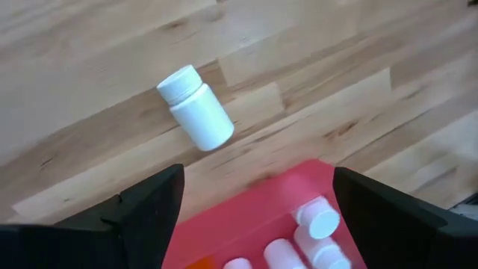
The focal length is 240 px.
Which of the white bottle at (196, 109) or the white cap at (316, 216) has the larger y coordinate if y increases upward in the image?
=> The white bottle
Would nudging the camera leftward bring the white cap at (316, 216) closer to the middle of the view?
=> No
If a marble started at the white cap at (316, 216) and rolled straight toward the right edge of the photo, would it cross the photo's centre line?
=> No
